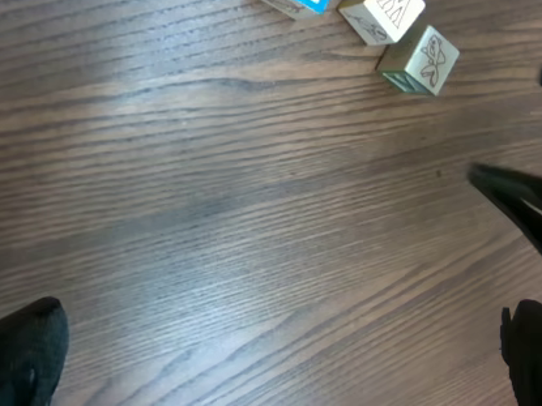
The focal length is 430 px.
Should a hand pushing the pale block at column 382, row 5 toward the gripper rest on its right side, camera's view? Yes.
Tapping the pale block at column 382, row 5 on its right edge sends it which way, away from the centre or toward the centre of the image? Toward the centre.
